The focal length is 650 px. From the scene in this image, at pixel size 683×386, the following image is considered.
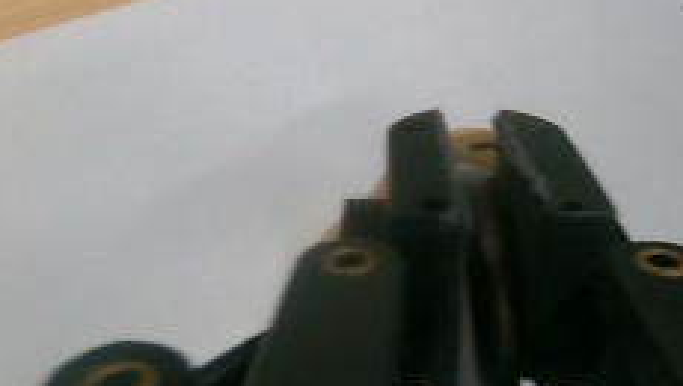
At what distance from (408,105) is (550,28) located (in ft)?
0.456

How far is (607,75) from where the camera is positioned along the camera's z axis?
40.9cm

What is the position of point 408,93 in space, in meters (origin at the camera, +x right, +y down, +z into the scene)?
(0.036, -0.051, 0.335)

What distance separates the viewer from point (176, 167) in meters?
0.272

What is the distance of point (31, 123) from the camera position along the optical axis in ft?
0.849

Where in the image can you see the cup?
[473, 146]

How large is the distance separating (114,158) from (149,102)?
0.031m

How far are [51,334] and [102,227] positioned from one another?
43 mm

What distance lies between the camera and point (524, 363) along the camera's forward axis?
8.6 cm

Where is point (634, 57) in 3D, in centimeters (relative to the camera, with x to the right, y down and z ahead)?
(20.3, -9.5, 43.0)

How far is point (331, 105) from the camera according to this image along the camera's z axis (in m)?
0.314

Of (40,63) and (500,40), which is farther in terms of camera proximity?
(500,40)

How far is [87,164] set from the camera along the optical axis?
0.259m

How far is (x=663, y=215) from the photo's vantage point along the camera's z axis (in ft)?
1.220

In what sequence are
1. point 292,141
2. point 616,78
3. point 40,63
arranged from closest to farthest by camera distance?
point 40,63, point 292,141, point 616,78

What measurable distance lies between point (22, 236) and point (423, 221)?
0.648 ft

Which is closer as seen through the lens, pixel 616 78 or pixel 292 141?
pixel 292 141

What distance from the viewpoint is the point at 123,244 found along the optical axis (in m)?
0.250
